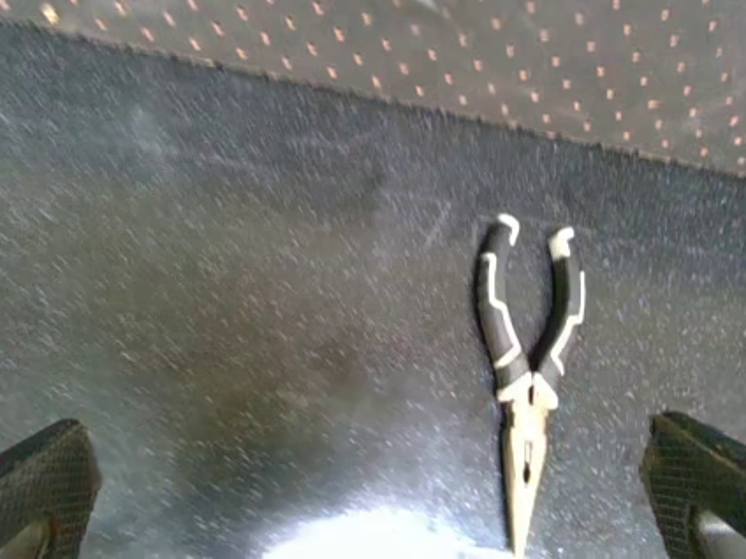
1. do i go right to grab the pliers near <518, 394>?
yep
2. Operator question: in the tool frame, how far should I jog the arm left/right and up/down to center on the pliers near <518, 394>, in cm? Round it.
7 cm to the right, 13 cm down
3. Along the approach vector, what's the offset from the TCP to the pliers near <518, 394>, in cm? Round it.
16 cm
